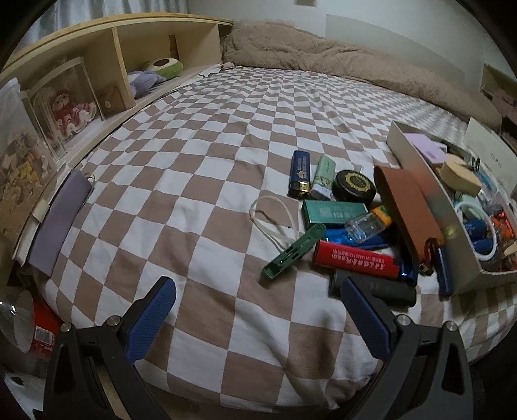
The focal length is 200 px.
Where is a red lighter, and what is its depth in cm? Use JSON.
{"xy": [355, 260], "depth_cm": 13.2}
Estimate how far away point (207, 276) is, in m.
0.137
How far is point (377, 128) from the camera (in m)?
0.350
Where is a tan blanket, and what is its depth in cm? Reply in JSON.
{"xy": [355, 65], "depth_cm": 67.0}
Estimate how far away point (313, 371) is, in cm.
10.0
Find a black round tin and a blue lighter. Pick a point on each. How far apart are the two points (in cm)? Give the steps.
Black round tin: pixel (354, 186), depth ~ 18.6 cm
Blue lighter: pixel (300, 174), depth ~ 20.5 cm
Offset across the image ~ 5.7 cm
Depth offset = 20.5 - 18.6 = 1.9 cm
Straight-line distance = sqrt(offset across the image**2 + depth offset**2) = sqrt(5.7**2 + 1.9**2) = 6.0 cm
